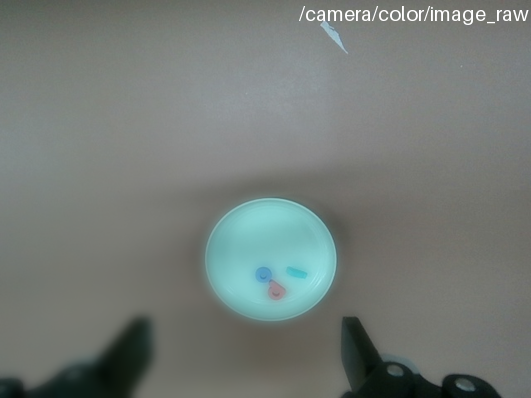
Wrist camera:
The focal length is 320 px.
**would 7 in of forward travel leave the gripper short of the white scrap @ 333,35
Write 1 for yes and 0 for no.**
1

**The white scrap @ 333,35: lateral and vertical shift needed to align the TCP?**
Right 4.0 in, up 10.6 in

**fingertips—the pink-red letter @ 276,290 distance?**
Around 14.0 in

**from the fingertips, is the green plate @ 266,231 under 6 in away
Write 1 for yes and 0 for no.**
0

